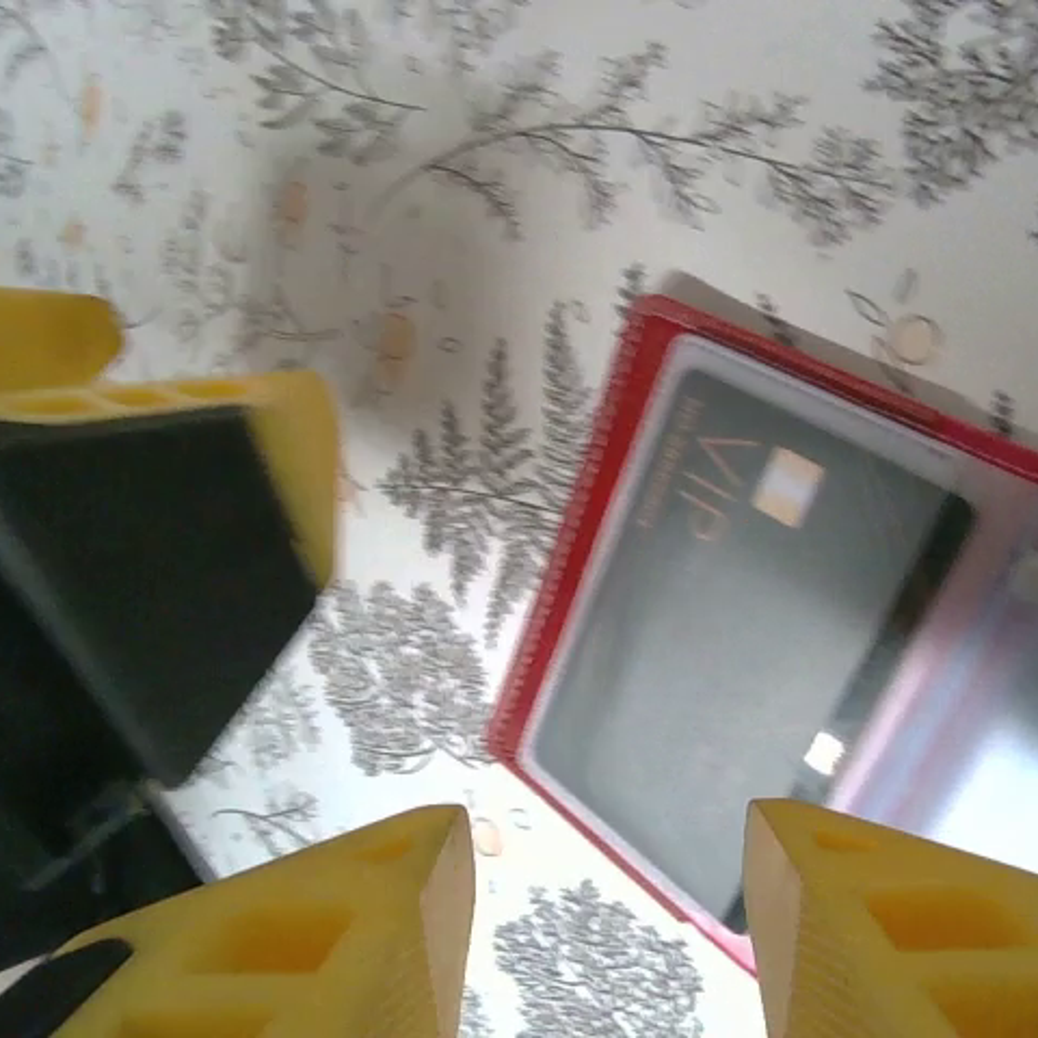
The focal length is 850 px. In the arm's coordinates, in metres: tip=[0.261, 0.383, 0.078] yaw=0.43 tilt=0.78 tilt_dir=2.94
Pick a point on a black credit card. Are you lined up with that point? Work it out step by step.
Black credit card: pixel (766, 595)
Where the gripper would land if lowered vertically: (815, 732)
Error right in the picture ≈ -0.008 m
Error up in the picture ≈ 0.021 m
Picture right, in the arm's axes = (cos(yaw), sin(yaw)) = (cos(0.43), sin(0.43)) = (0.909, 0.417)
Picture up, in the arm's axes = (-sin(yaw), cos(yaw)) = (-0.417, 0.909)
Move = error right × picture right + error up × picture up = -0.008 × (0.909, 0.417) + 0.021 × (-0.417, 0.909) = (-0.016, 0.016) m
Target = tip + move = (0.261, 0.383) + (-0.016, 0.016) = (0.245, 0.399) m
Length of the move = √((-0.016)² + 0.016²) = 0.023 m
Lined up (within 0.02 m)? 0.023 ≥ 0.02, so no
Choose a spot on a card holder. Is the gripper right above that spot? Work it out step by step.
Card holder: pixel (589, 509)
Where the gripper would land if lowered vertically: (815, 732)
Error right in the picture ≈ -0.046 m
Error up in the picture ≈ 0.036 m
Picture right, in the arm's axes = (cos(yaw), sin(yaw)) = (cos(0.43), sin(0.43)) = (0.909, 0.417)
Picture up, in the arm's axes = (-sin(yaw), cos(yaw)) = (-0.417, 0.909)
Move = error right × picture right + error up × picture up = -0.046 × (0.909, 0.417) + 0.036 × (-0.417, 0.909) = (-0.057, 0.014) m
Target = tip + move = (0.261, 0.383) + (-0.057, 0.014) = (0.204, 0.397) m
Length of the move = √((-0.057)² + 0.014²) = 0.059 m
Lined up (within 0.02 m)? 0.059 ≥ 0.02, so no
